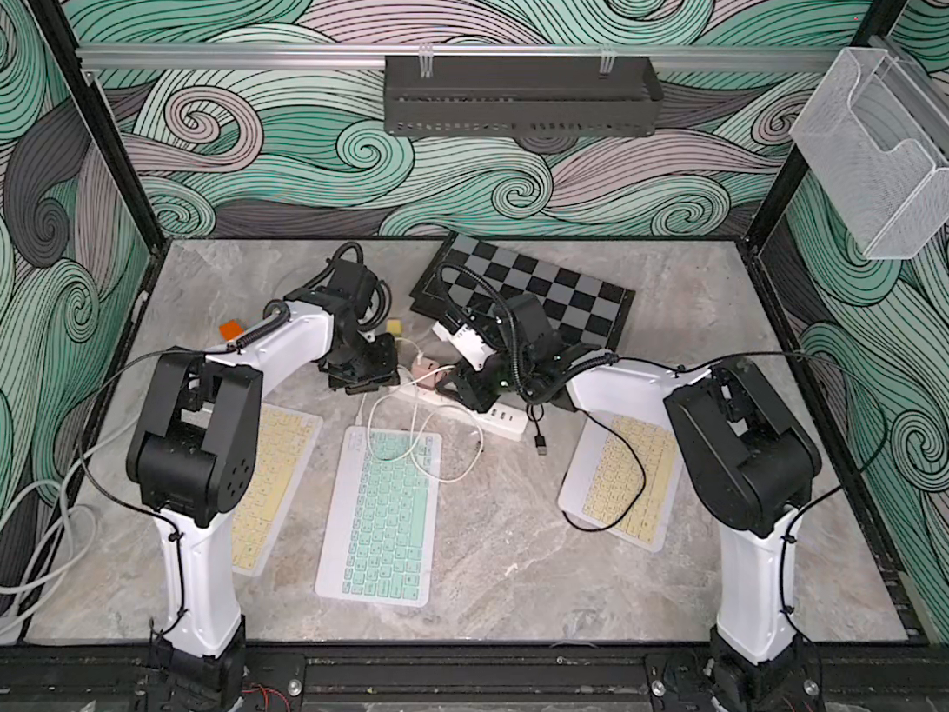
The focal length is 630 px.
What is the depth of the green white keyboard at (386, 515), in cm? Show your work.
Endpoints: (333, 509), (440, 521)
Physical span: about 15.1 cm
Span in pixels = sqrt((440 - 333)^2 + (521 - 509)^2) = 108 px
Depth = focal length * physical span / span in pixels = 630 * 15.1 / 108 = 88.1 cm
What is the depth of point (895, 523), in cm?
91.7
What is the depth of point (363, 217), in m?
1.239
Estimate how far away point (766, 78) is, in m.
1.024
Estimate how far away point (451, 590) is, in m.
0.825
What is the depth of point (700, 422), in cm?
53.5
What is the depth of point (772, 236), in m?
1.240
